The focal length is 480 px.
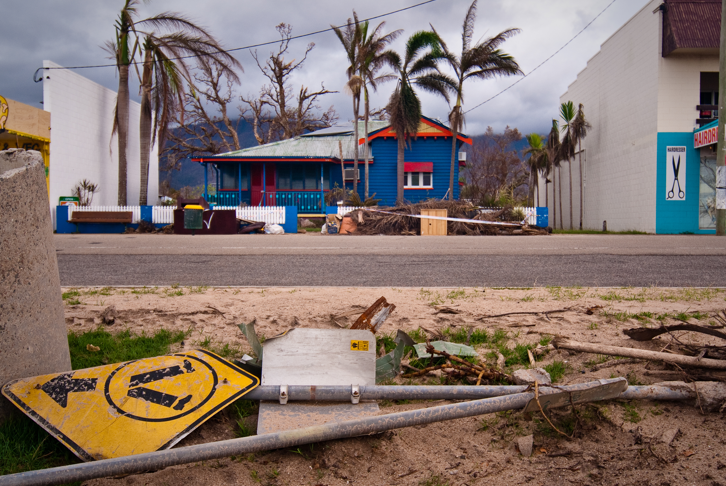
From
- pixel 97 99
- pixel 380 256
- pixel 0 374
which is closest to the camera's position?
pixel 0 374

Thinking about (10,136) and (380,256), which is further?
(10,136)

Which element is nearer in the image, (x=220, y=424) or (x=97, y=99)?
(x=220, y=424)

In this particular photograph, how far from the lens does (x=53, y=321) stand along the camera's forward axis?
2.30 m

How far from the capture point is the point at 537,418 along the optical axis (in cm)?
234

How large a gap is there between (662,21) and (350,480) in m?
23.2

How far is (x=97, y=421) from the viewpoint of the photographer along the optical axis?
80.0 inches

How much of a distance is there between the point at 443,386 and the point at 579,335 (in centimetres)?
154

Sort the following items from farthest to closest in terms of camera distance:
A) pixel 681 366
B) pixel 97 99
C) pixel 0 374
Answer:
pixel 97 99 > pixel 681 366 > pixel 0 374

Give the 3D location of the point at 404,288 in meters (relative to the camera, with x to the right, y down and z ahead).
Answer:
(0.43, 0.48, 4.97)

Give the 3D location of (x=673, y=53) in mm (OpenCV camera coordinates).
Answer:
(12288, -7501, 19272)

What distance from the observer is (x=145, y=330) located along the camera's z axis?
3.42 metres

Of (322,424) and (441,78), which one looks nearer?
(322,424)

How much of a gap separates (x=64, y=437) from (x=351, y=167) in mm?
26060

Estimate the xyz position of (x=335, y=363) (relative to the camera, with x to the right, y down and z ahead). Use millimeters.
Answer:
(-150, 665, 2614)

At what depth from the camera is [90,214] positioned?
1912 cm

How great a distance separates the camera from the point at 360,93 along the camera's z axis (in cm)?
2509

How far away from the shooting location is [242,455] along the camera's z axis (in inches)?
81.1

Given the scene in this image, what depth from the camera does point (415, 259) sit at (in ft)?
26.6

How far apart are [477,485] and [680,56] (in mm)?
23002

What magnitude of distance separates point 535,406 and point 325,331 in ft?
3.75

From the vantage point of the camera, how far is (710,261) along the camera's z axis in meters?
7.61

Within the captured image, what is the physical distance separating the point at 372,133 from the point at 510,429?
25.4 metres
